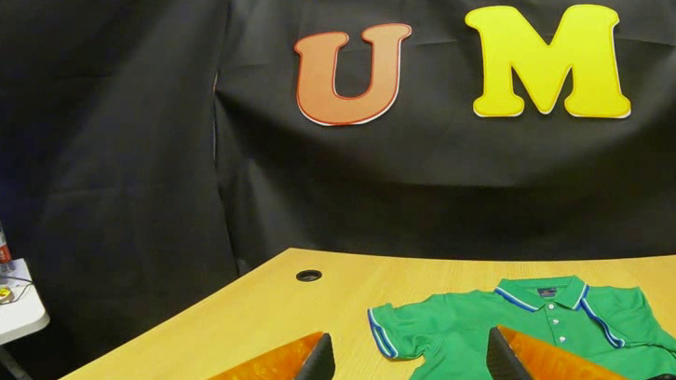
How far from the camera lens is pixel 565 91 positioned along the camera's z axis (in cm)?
43.2

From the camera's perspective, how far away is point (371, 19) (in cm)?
62.4

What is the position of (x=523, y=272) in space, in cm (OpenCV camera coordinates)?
(34.6, 18.4, 46.8)

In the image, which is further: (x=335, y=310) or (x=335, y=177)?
(x=335, y=177)

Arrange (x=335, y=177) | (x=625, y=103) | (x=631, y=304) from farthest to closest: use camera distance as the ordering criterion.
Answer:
(x=335, y=177)
(x=625, y=103)
(x=631, y=304)

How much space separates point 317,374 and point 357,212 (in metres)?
0.615

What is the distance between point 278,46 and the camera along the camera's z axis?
72.4 cm

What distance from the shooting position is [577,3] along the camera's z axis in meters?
0.353

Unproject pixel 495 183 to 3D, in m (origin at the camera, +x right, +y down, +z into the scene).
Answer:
(0.321, -0.017, 0.548)

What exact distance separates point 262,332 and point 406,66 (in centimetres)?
64.9

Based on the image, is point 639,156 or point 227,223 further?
point 227,223

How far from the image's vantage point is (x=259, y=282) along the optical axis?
1.846 feet

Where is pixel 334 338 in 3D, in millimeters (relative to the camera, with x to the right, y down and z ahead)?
(-17, 234, 373)

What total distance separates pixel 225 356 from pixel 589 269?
0.651 m

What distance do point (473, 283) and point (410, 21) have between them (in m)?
0.663

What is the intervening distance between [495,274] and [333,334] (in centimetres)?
32.8

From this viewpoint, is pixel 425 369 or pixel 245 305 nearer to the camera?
pixel 425 369

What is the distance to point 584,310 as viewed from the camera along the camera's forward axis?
0.280 m

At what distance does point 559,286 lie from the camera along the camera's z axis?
35.7cm

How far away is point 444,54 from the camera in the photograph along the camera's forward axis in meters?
0.567

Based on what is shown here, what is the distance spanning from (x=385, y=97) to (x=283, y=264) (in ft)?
1.577

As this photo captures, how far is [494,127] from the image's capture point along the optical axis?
0.537m

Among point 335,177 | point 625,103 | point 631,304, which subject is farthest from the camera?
point 335,177
